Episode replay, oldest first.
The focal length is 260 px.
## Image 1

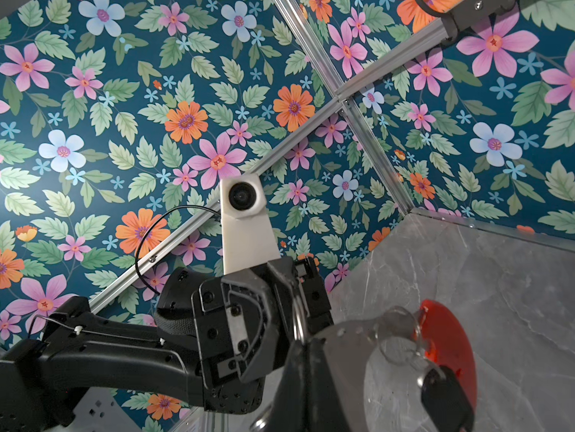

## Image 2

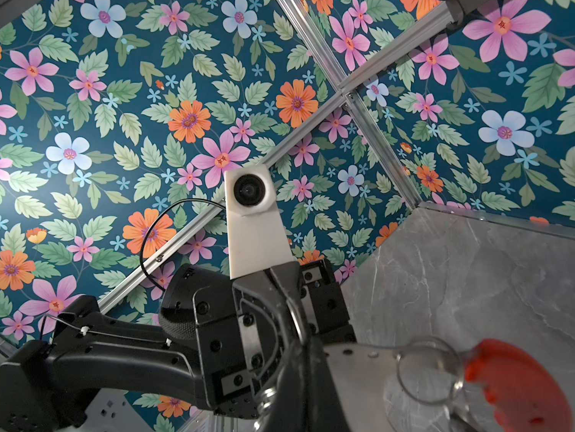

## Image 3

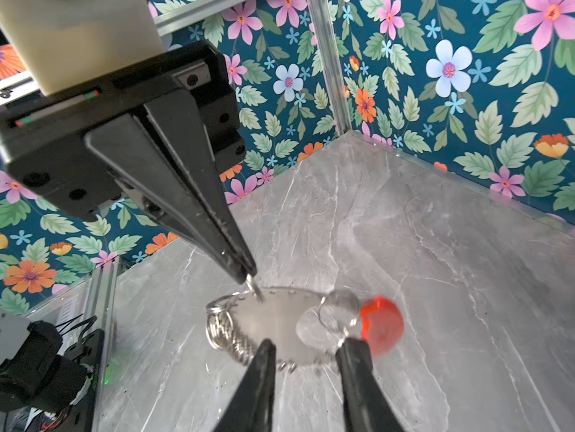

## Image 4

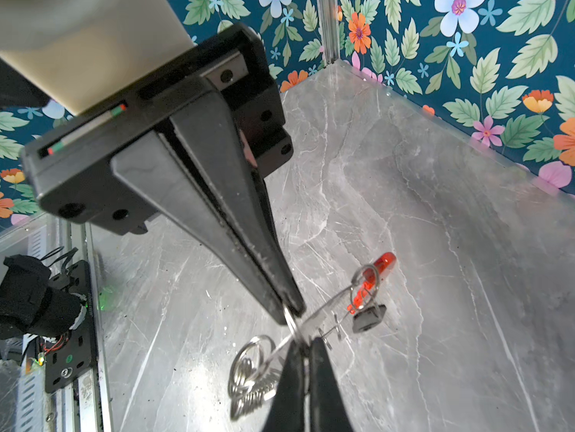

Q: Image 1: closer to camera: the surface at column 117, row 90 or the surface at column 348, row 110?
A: surface at column 117, row 90
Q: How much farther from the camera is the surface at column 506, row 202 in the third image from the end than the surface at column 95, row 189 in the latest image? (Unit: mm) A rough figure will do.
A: 408
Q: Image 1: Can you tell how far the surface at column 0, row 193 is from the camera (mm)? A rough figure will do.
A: 614
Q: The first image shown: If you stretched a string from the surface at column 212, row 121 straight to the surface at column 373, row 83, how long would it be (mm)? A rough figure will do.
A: 415
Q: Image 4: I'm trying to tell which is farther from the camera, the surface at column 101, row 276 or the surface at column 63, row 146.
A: surface at column 101, row 276
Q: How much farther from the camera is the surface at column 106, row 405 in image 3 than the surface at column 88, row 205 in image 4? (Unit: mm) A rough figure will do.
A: 333
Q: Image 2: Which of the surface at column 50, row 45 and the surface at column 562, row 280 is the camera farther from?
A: surface at column 50, row 45
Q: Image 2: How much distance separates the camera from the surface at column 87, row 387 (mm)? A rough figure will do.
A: 289
